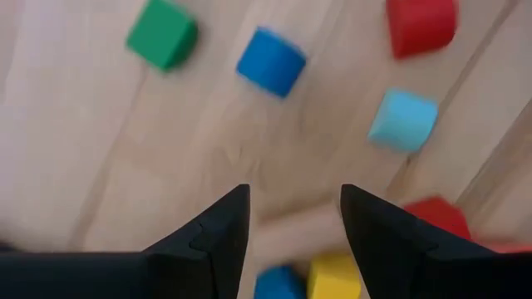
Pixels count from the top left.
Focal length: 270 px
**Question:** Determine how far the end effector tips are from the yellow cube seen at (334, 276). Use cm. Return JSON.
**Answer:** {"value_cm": 9.7}

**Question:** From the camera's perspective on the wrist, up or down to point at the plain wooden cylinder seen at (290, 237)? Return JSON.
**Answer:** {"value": "down"}

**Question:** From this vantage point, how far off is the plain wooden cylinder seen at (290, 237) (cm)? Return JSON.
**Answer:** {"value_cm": 18.3}

